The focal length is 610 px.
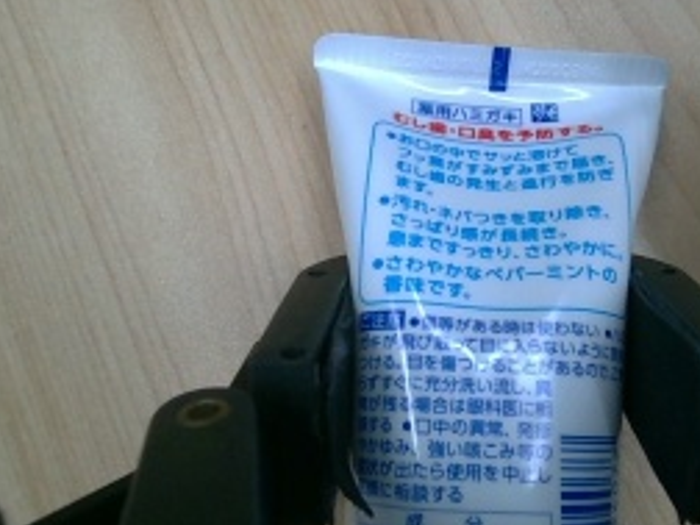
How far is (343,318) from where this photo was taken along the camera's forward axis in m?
0.080

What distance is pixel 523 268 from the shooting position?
0.254 ft

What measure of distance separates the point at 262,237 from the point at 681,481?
80 mm

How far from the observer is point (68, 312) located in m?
0.120

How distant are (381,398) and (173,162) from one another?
0.067 meters

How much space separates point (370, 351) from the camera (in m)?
0.080

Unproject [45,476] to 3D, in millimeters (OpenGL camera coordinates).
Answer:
(-54, -38, -117)

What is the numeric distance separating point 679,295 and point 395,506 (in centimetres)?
4.5

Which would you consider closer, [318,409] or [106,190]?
[318,409]

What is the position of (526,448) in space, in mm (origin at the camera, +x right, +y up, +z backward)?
(22, -23, -73)

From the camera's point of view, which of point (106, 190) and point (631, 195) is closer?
point (631, 195)

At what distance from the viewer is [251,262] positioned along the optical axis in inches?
4.57

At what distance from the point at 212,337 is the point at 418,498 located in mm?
55

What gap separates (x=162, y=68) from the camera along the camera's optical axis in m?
0.123

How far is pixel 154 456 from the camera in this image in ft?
0.199

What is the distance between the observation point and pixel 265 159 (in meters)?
0.118

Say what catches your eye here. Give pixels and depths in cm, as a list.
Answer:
- white toothpaste tube (490,204): 8.0 cm
